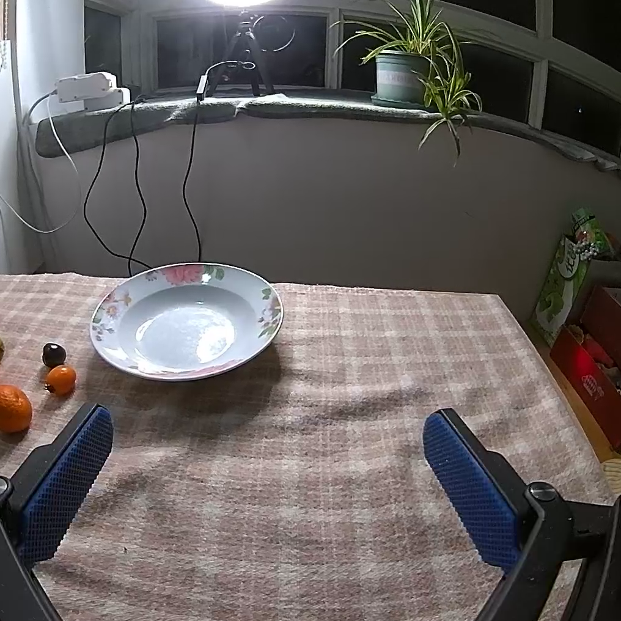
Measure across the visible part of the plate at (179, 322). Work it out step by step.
True size ≈ 17.5 cm
Opposite edges: (90, 337), (281, 305)
Size in pixels = √((281 - 90)² + (337 - 305)²) = 194 px
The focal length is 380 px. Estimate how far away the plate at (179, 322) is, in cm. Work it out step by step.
Depth = focal length · true size / size in pixels = 380 · 17.5 / 194 = 34.3 cm
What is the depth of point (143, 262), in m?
0.74
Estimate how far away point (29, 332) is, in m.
0.35
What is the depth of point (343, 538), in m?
0.19
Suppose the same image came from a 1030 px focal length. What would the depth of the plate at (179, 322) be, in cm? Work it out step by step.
Depth = focal length · true size / size in pixels = 1030 · 17.5 / 194 = 92.9 cm
